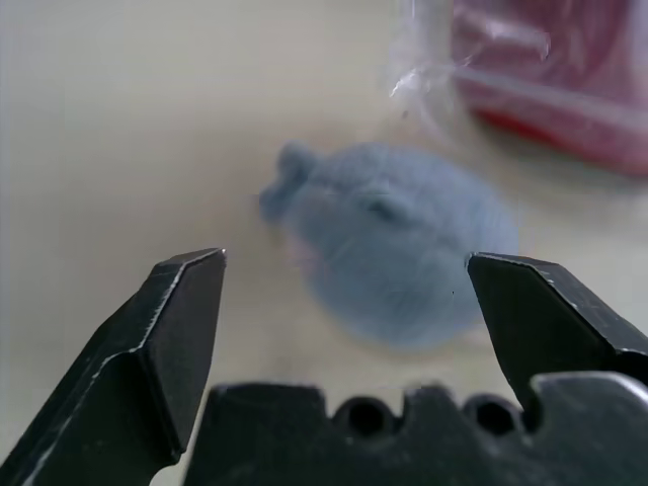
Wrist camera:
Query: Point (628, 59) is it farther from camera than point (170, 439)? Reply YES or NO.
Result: YES.
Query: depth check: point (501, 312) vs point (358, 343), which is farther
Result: Point (358, 343).
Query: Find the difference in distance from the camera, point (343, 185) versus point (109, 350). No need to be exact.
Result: 103 mm.
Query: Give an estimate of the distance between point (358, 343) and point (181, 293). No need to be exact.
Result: 87 mm.
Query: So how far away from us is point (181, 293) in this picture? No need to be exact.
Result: 73 mm.
